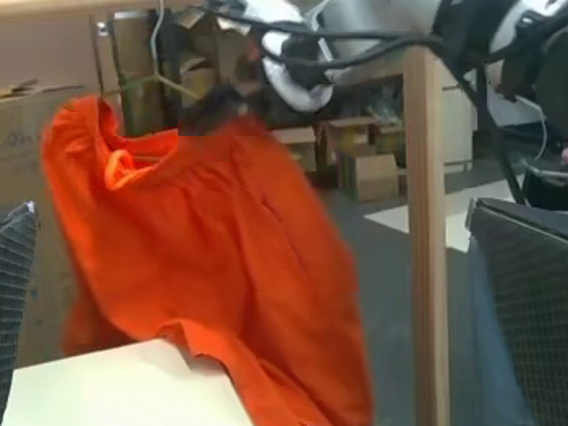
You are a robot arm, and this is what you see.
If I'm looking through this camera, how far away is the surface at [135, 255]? 0.576 m.
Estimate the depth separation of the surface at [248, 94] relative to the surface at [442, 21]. 0.113 m.
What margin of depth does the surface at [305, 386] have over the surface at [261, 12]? 0.124 m.
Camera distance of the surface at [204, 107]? 0.509 m.
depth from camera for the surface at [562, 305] 0.085 m.
